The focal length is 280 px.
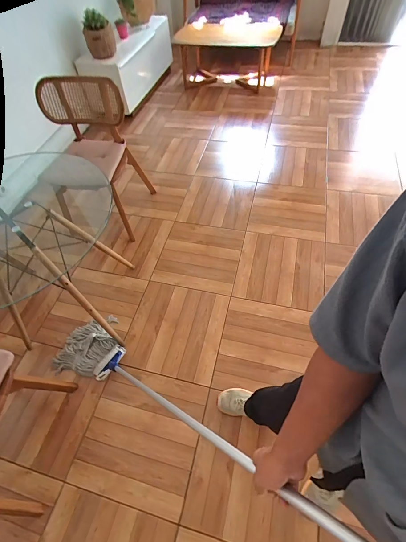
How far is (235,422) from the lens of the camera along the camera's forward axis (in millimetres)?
1207

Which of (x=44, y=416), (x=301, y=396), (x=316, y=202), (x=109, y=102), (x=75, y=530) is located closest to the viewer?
(x=301, y=396)

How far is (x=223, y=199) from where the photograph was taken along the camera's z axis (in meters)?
1.97

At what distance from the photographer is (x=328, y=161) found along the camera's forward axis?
212.3 cm

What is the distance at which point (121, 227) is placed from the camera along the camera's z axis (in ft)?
6.45

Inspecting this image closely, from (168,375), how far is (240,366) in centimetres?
35.7

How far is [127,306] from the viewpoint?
1572 mm

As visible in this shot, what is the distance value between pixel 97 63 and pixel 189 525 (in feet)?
9.34

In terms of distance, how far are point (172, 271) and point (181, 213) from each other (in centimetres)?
50.4

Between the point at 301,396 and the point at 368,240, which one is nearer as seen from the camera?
the point at 368,240

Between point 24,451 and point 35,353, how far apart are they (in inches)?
17.14

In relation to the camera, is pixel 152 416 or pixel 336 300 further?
pixel 152 416

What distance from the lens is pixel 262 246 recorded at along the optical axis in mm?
1741

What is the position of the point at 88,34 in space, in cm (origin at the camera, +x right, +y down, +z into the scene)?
(-78.7, -162.5, 189.2)

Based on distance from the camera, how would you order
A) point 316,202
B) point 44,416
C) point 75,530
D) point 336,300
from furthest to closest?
point 316,202
point 44,416
point 75,530
point 336,300

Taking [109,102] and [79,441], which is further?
[109,102]

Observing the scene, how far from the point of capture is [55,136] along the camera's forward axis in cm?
158.3

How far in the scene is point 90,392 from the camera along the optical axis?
1.32 metres

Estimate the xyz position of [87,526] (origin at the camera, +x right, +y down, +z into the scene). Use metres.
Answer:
(-0.449, 0.987, 1.068)

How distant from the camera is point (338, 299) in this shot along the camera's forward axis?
1.061 feet

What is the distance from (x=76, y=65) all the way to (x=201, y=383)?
97.70 inches

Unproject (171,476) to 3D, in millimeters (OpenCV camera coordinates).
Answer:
(-128, 837, 1125)

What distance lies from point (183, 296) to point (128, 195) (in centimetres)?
92.9
